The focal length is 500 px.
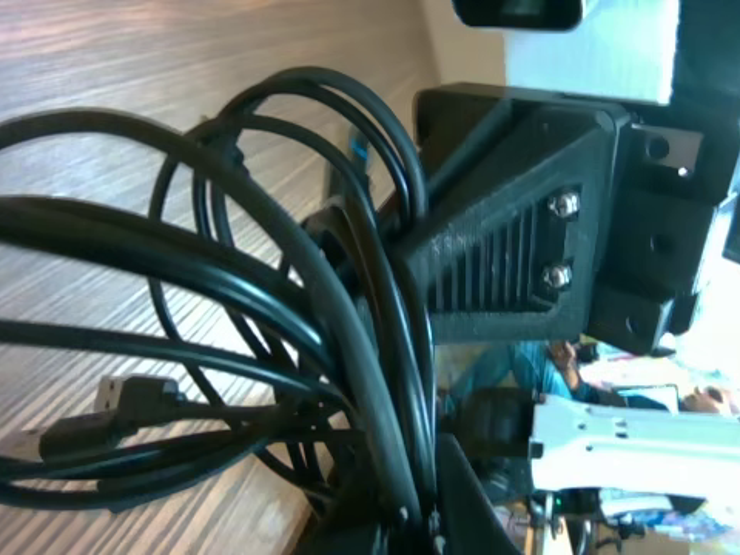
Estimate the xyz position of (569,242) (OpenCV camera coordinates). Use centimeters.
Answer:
(5.0, -0.9, 12.1)

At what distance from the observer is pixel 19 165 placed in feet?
0.762

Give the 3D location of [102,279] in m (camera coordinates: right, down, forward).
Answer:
(-0.133, 0.001, 0.263)

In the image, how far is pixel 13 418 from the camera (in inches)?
8.76

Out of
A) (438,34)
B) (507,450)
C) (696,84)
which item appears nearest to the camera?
(696,84)

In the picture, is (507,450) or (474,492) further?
(507,450)

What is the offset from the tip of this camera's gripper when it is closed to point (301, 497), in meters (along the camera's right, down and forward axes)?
(-0.061, 0.137, 0.299)

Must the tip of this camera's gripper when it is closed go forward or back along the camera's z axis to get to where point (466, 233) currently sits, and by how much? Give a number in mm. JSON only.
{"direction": "forward", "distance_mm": 18}

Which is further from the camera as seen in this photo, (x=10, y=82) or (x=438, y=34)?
(x=438, y=34)

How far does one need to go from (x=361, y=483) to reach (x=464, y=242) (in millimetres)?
61

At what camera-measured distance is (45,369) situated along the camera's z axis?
0.235m

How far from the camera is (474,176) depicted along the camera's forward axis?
0.386 feet

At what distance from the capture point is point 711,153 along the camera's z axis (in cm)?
11.9

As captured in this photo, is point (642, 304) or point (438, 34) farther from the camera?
point (438, 34)

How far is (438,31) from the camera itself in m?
0.763

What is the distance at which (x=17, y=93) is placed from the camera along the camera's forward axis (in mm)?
234

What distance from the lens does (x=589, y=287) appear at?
13.2 cm

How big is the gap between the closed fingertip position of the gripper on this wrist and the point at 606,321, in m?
0.079

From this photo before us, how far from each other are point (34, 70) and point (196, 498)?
0.239 meters

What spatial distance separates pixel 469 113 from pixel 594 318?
2.74 inches

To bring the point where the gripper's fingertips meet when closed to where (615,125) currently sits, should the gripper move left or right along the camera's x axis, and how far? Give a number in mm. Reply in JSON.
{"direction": "right", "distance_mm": 53}

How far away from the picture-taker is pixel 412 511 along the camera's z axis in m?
0.065

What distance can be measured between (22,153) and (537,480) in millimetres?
384

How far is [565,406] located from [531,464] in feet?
0.183

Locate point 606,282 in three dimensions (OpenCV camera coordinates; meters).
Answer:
(0.068, 0.002, 0.139)

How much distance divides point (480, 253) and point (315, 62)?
394mm

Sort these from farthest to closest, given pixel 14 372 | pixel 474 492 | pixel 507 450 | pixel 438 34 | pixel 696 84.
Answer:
1. pixel 438 34
2. pixel 507 450
3. pixel 14 372
4. pixel 696 84
5. pixel 474 492
